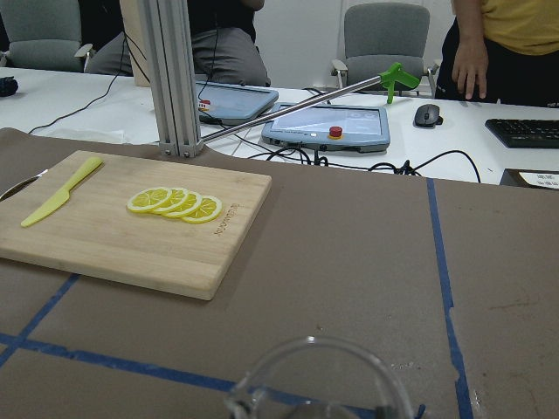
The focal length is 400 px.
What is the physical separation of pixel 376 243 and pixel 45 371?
36.5 cm

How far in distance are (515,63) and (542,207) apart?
32.54 inches

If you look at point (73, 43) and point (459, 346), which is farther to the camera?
point (73, 43)

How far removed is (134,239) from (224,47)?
118.2 centimetres

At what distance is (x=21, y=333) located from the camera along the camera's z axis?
381mm

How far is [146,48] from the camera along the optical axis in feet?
1.904

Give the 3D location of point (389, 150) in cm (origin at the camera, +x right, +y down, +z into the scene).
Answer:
(25.1, -13.4, 93.5)

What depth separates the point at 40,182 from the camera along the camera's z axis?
0.573m

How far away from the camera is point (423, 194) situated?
0.588m

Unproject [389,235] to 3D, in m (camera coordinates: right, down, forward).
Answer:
(0.138, 0.034, 0.510)

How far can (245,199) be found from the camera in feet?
1.779

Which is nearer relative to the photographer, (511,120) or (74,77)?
(511,120)

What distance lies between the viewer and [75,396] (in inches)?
12.97

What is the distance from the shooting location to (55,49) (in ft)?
7.767

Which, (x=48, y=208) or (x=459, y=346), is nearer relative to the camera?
(x=459, y=346)

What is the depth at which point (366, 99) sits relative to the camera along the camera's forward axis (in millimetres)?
1194

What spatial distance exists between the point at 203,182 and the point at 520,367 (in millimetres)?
431

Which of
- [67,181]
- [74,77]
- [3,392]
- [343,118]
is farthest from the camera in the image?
[74,77]

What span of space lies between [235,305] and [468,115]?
3.198 ft

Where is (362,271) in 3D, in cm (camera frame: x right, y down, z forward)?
(9.3, 7.2, 45.4)

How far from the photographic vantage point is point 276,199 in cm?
57.4

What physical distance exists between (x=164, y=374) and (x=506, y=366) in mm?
299

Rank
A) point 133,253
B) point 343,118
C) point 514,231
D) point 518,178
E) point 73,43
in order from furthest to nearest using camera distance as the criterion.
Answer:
1. point 73,43
2. point 343,118
3. point 518,178
4. point 514,231
5. point 133,253
